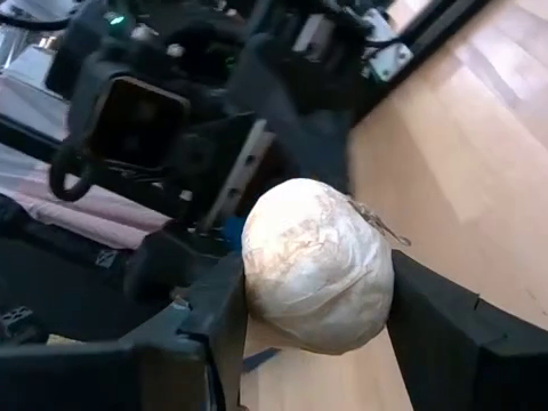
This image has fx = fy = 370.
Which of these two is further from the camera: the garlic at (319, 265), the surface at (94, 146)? surface at (94, 146)
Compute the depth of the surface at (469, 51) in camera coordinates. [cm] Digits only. 45.4
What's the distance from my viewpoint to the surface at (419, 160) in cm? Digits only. 44.6
